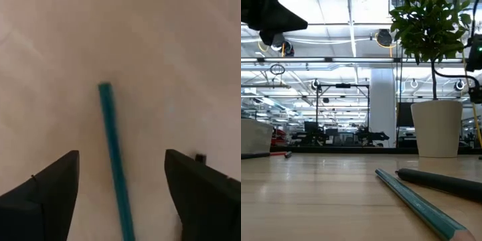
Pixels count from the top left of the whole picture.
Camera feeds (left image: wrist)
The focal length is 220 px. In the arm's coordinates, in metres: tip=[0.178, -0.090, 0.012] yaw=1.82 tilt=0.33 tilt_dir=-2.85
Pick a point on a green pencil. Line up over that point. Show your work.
Green pencil: at (108, 120)
Spot straight below the gripper: (118, 151)
Error right in the picture ≈ -0.006 m
Error up in the picture ≈ 0.019 m
Picture right, in the arm's axes = (cos(yaw), sin(yaw)) = (cos(1.82), sin(1.82)) = (-0.247, 0.969)
Picture up, in the arm's axes = (-sin(yaw), cos(yaw)) = (-0.969, -0.247)
Move = error right × picture right + error up × picture up = -0.006 × (-0.247, 0.969) + 0.019 × (-0.969, -0.247) = (-0.017, -0.011) m
New position = tip + move = (0.178, -0.090) + (-0.017, -0.011) = (0.161, -0.101) m
Distance to move = √((-0.017)² + (-0.011)²) = 0.02025 m
Already lined up (within 0.02 m)? 0.02025 ≥ 0.02, so no
